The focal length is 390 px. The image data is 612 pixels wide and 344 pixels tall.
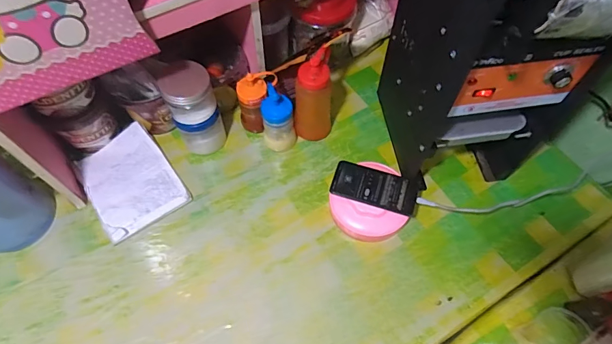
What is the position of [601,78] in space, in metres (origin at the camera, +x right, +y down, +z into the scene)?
(0.605, -0.191, 0.803)

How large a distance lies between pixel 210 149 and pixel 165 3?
0.33m

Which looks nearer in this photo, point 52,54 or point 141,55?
point 52,54

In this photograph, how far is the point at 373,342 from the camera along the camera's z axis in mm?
636

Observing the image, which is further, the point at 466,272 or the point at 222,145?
the point at 222,145

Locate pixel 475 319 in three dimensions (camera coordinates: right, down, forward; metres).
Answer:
(0.285, 0.249, 0.660)

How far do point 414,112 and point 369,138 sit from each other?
0.564 feet

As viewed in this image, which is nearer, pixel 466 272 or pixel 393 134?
pixel 466 272

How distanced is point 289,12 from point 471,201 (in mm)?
522

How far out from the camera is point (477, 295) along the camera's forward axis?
671 mm

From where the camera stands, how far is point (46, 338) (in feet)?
2.14

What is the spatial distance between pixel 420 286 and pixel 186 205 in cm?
46.2

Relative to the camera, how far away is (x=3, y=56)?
0.47 m

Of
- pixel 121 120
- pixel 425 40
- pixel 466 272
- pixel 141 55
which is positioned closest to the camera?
pixel 141 55

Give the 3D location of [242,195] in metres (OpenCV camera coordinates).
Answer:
(-0.125, 0.047, 0.776)

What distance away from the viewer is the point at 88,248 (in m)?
0.72

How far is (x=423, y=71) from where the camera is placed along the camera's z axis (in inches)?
25.84

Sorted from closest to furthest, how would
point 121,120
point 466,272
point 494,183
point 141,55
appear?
point 141,55 < point 466,272 < point 494,183 < point 121,120

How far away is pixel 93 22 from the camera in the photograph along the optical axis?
0.50 meters

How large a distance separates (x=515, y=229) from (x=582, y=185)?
17.2 centimetres

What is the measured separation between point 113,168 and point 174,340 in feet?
1.22

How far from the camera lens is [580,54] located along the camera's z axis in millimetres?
497

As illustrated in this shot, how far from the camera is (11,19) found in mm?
447
